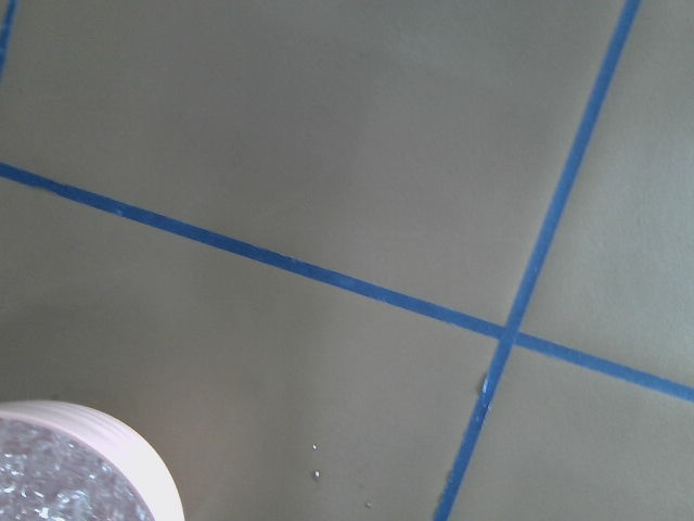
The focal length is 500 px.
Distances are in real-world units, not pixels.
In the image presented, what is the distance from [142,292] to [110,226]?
0.05 m

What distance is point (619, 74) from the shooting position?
33.8cm

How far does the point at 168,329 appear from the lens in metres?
0.36

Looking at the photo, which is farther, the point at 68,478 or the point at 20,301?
the point at 20,301

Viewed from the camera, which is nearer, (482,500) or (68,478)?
(68,478)

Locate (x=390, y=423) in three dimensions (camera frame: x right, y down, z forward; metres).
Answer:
(0.031, 0.118, 0.359)

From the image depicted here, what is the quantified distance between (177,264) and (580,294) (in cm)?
28.4

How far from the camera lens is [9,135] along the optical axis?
0.35m

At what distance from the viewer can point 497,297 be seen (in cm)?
35.1

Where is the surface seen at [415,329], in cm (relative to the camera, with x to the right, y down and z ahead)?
(4.8, 5.0, 35.4)

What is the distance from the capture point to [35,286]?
0.36 m

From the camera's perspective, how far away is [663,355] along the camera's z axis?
1.157ft

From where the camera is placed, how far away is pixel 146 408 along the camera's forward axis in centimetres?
36.2

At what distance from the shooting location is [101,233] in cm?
35.3

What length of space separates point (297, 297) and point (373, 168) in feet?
0.34

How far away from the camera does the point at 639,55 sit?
1.106 ft

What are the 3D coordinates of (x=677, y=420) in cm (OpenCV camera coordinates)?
(23.4, 11.5, 35.6)

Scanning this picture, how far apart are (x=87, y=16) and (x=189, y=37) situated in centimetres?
7.2

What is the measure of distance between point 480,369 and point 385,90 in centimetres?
20.5

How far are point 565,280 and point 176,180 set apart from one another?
280 mm
